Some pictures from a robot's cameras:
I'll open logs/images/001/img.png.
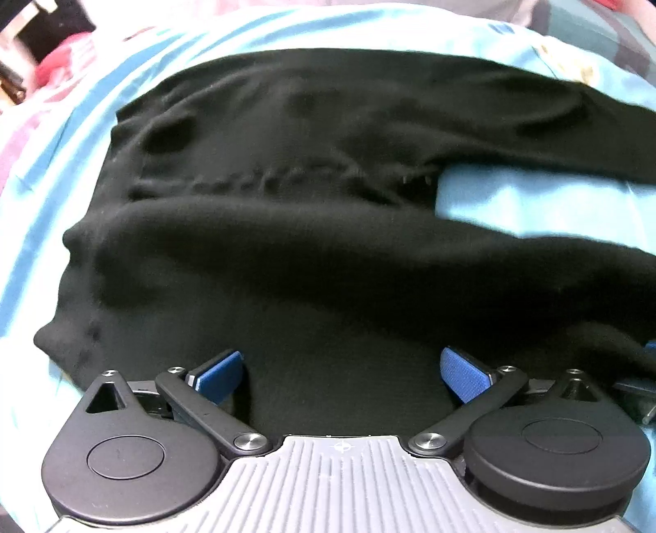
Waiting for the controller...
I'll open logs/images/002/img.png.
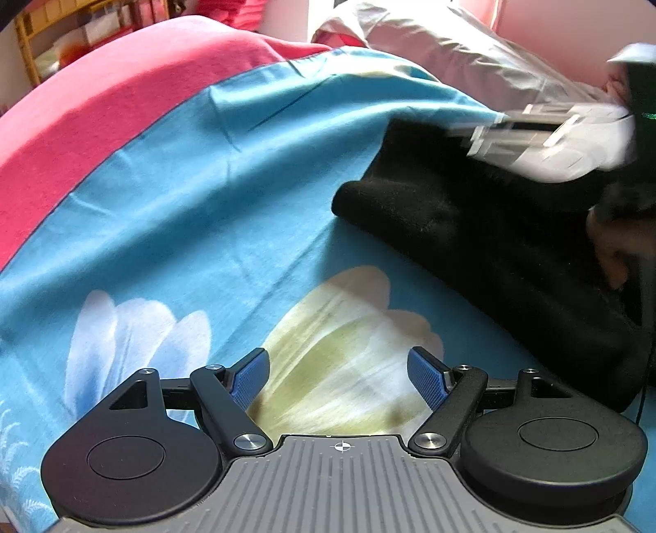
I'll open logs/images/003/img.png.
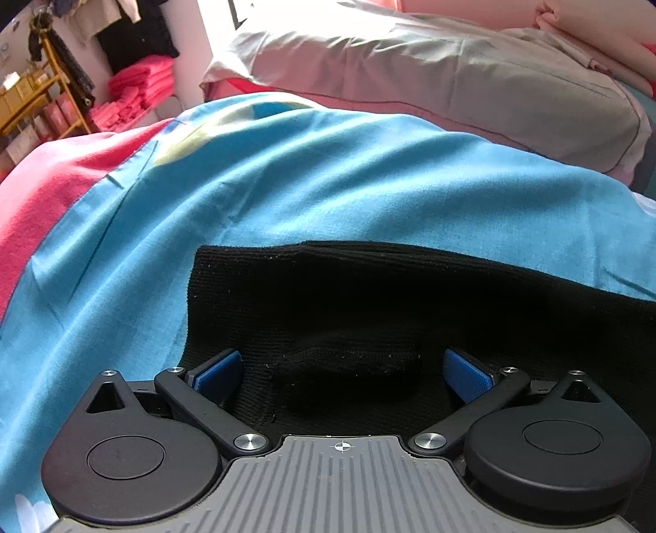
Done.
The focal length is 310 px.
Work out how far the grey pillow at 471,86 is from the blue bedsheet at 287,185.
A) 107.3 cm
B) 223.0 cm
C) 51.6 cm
C
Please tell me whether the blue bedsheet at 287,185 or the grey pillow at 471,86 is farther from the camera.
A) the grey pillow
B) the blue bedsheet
A
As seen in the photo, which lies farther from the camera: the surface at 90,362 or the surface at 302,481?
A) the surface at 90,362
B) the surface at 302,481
A
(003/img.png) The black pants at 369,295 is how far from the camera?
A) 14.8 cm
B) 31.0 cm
A
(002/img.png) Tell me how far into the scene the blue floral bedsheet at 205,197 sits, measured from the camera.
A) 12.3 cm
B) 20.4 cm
B
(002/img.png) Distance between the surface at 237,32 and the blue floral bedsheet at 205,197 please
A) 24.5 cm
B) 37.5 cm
A
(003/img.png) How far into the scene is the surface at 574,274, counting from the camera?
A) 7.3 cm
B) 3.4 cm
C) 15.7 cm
C
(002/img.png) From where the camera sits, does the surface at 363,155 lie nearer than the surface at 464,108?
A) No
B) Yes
B
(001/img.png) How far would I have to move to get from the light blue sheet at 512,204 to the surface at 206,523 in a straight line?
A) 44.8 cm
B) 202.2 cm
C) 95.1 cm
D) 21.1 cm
D
